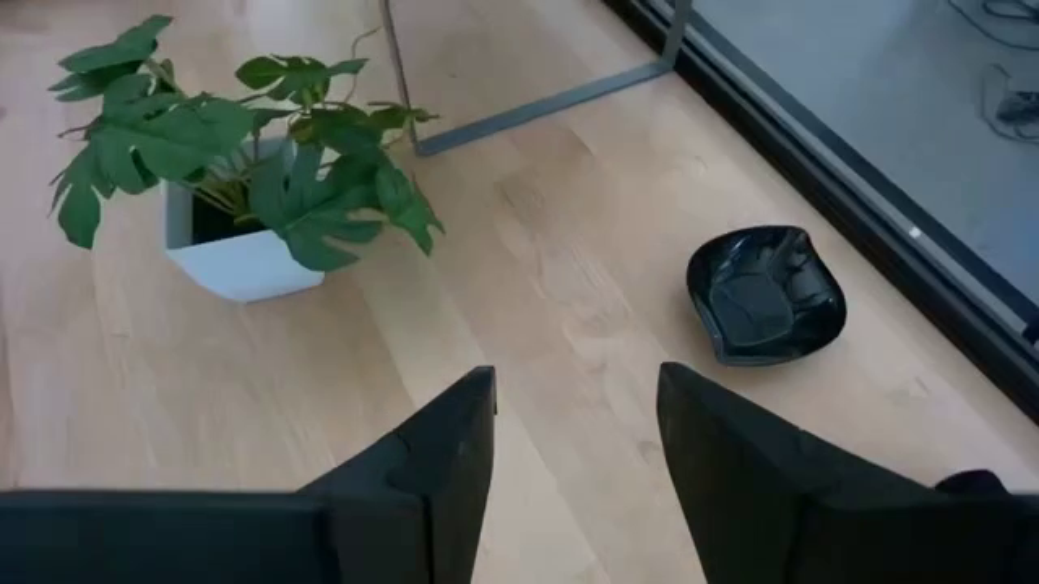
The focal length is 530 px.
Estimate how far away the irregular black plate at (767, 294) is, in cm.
31.1
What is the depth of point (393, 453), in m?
0.067
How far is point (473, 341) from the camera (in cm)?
30.4
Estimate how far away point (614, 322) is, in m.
0.313
